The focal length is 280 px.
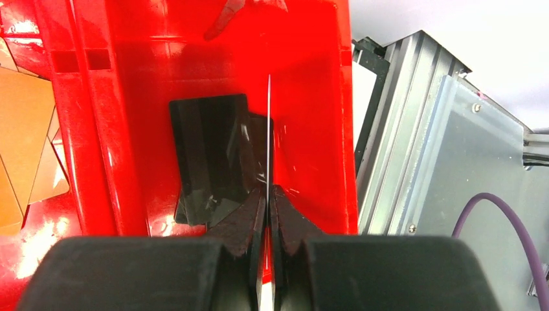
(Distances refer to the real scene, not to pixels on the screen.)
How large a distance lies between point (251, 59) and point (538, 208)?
1.700 feet

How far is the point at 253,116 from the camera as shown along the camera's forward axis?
0.673ft

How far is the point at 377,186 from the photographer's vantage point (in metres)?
0.279

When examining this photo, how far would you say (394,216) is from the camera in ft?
0.962

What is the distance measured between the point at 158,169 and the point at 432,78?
28.4 centimetres

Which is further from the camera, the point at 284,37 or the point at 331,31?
the point at 284,37

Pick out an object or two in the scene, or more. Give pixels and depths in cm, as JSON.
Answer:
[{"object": "thin card", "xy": [266, 127], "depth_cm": 21.0}, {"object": "dark card", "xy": [210, 155], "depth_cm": 19.2}]

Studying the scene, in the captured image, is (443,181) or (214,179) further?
(443,181)

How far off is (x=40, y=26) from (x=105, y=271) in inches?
3.88

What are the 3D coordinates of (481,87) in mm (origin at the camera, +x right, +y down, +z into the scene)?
(249, -81, 330)

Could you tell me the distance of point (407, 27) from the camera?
0.862ft

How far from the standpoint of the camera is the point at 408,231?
30.4 cm

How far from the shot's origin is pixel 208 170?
0.193 metres

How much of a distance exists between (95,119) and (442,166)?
339mm

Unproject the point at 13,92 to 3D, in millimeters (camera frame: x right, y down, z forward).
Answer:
(-134, -32, 144)

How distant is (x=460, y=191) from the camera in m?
0.340

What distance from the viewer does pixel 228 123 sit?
0.195m
